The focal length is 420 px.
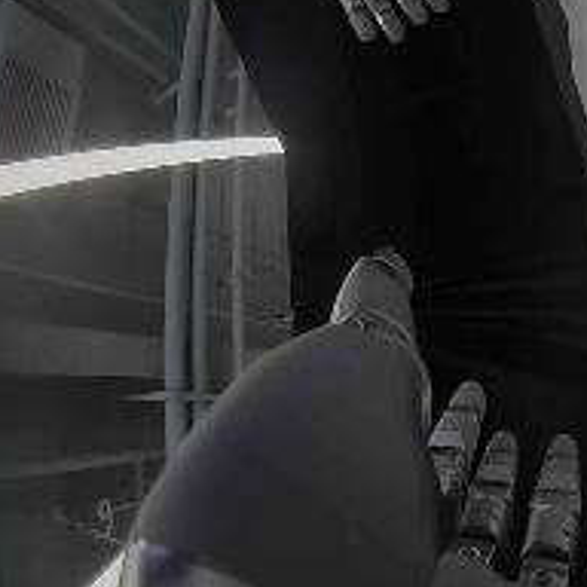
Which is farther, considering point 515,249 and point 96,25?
point 96,25

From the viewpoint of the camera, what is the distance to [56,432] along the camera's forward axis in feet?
6.82

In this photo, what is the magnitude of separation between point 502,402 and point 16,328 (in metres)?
2.16

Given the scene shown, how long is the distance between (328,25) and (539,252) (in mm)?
1014

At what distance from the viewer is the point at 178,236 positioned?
2.40 metres

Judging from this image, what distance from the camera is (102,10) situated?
253.6 cm

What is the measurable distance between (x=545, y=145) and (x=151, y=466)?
250.0 centimetres

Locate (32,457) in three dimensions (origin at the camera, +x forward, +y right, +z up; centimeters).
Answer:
(196.2, -143.9, -68.6)

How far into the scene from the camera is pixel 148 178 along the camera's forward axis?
268.3 cm

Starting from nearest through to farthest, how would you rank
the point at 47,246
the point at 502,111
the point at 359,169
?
1. the point at 502,111
2. the point at 359,169
3. the point at 47,246

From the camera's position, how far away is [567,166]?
1048mm

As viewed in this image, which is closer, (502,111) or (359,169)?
(502,111)

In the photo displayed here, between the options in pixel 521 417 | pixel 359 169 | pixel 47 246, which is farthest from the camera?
pixel 47 246

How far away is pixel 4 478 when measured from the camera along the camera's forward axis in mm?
1904

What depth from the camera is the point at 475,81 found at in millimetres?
1349

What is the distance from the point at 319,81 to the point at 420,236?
0.69 m

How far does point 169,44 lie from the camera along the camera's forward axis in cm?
288.3

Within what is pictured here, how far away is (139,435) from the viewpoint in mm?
2417

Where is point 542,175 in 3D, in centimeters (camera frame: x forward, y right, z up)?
(112.0, 77.8, 30.8)

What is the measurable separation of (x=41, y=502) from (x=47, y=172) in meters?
1.49

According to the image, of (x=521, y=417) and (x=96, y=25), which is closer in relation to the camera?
(x=521, y=417)

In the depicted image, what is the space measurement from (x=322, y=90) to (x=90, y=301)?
65.24 inches

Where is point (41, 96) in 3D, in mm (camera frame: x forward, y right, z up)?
(2215, -1573, 951)
